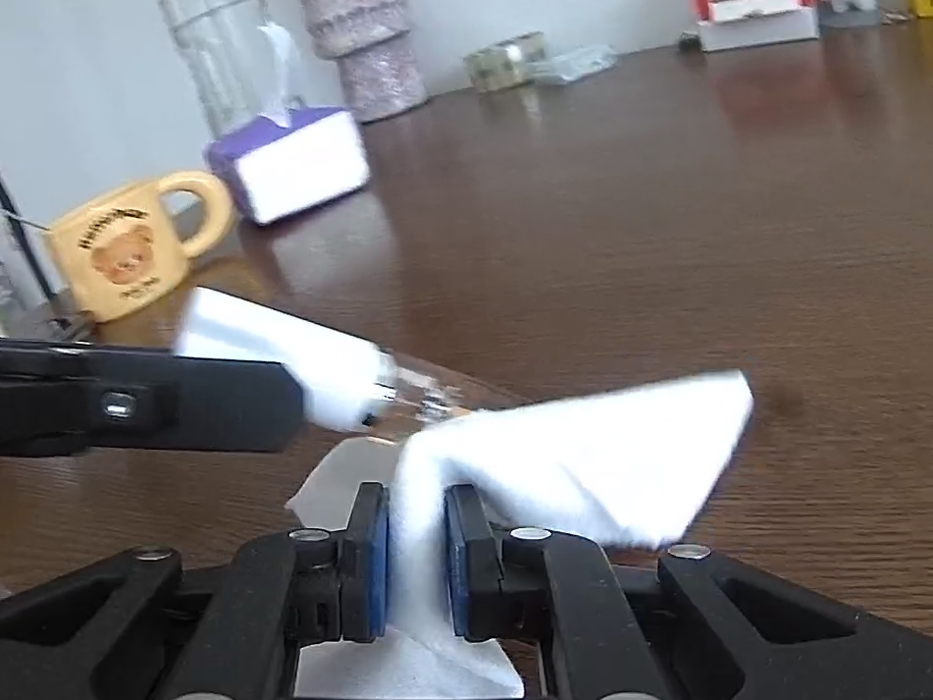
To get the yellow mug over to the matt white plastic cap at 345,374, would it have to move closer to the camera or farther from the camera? closer
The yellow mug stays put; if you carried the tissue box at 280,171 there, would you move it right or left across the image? left
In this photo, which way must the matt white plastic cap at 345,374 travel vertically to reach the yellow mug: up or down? up
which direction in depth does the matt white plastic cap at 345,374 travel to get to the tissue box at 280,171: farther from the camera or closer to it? farther
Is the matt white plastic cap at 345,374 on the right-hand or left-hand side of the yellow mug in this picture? right
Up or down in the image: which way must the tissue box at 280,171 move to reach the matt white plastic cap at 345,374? down
